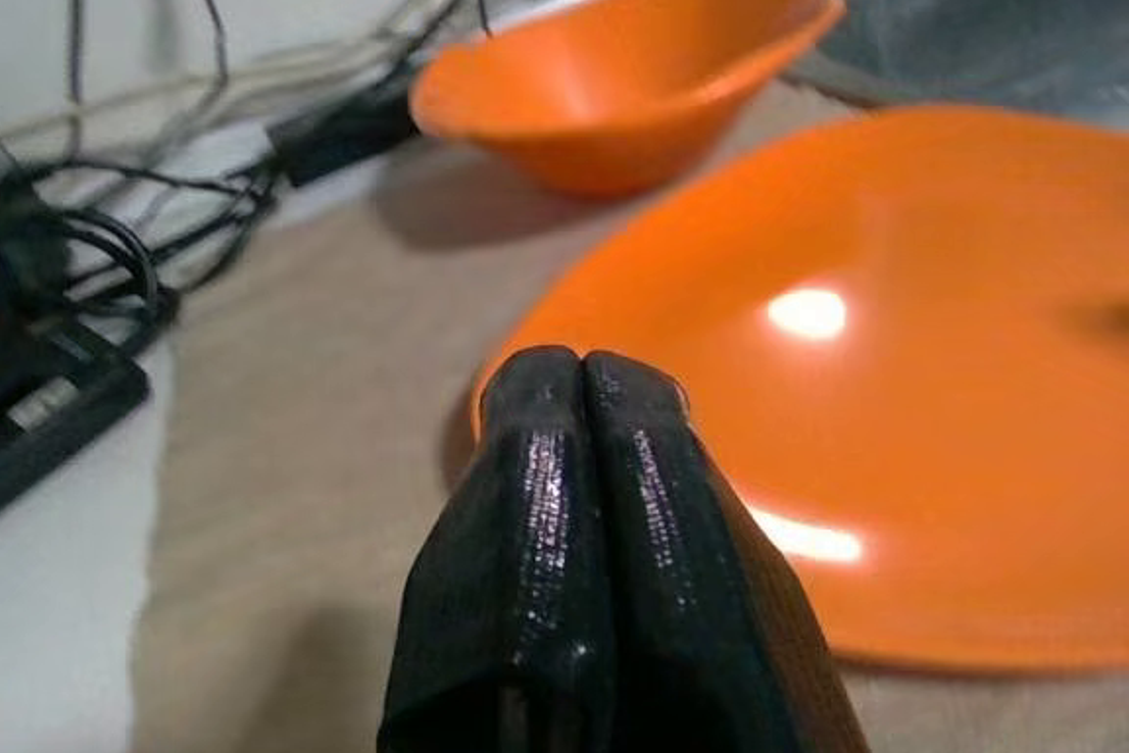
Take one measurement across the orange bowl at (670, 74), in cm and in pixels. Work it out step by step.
True size ≈ 15.1 cm
Opposite edges: (474, 143), (838, 17)
Size in pixels = √((838 − 474)² + (143 − 17)²) = 385 px
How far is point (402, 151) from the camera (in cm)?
49.3
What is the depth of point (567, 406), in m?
0.082
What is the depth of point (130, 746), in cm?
19.9
